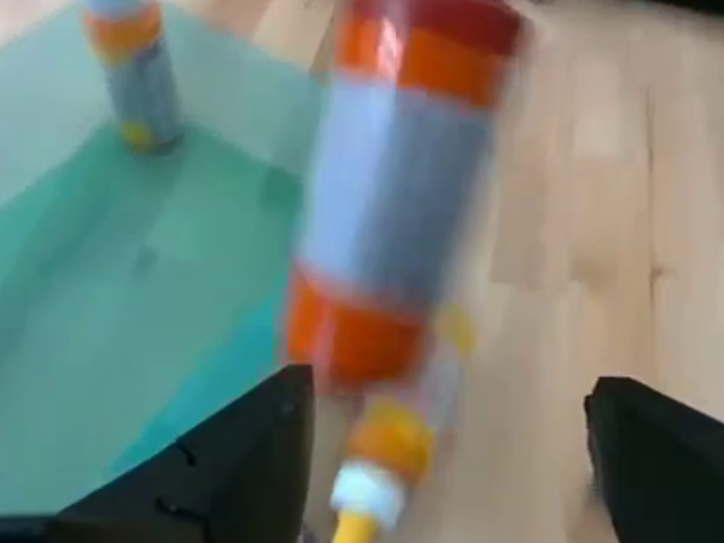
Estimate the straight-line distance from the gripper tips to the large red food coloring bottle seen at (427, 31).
6.2cm.

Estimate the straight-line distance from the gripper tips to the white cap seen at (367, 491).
13.7cm.

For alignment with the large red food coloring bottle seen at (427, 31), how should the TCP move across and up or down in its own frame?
0.6cm left / 6.0cm up.

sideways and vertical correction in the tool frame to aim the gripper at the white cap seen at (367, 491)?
2.3cm left / 9.5cm down.

